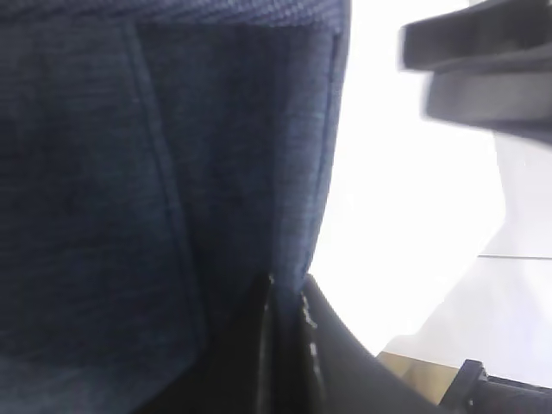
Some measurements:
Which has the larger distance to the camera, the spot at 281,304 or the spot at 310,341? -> the spot at 281,304
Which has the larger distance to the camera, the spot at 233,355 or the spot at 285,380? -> the spot at 285,380
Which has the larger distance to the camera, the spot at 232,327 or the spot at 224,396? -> the spot at 232,327
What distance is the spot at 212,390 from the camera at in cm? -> 6.6 cm
